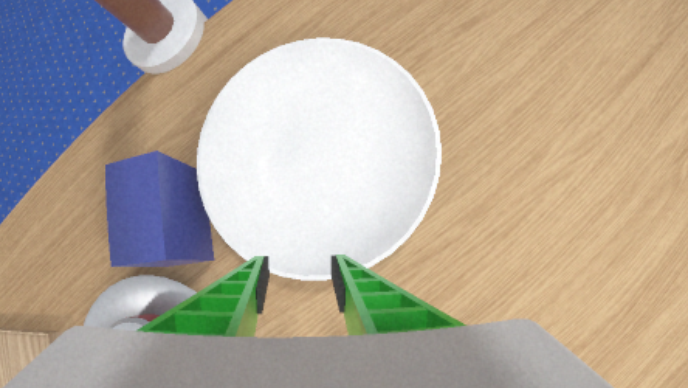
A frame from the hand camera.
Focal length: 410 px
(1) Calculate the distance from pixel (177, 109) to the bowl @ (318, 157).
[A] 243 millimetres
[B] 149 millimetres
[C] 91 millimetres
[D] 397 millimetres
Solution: [B] 149 millimetres
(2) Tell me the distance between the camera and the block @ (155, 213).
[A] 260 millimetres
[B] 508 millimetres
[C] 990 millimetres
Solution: [A] 260 millimetres
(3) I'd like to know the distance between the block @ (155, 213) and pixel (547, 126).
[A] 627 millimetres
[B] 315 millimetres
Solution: [B] 315 millimetres
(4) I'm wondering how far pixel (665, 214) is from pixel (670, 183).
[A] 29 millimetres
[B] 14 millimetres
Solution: [A] 29 millimetres
